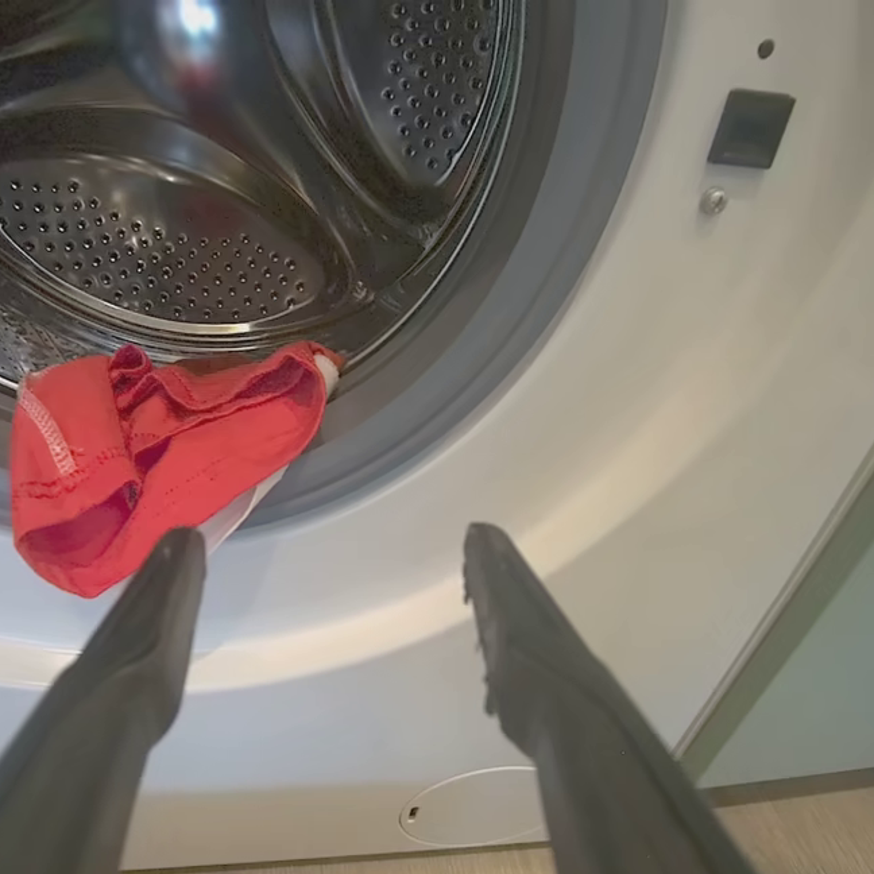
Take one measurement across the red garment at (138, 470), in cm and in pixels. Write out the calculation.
Actual span ≈ 9.6 cm
Endpoints: (11, 474), (286, 467)
Apparent span = √((286 − 11)² + (474 − 467)²) = 275 px
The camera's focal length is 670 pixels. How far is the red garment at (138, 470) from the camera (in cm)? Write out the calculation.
Depth = focal length × actual span ÷ apparent span = 670 × 9.6 ÷ 275 = 23.4 cm
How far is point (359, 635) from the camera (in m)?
0.318
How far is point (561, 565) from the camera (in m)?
0.292
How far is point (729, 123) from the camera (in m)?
0.202
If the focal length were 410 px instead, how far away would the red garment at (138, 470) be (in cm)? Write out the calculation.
Depth = focal length × actual span ÷ apparent span = 410 × 9.6 ÷ 275 = 14.3 cm
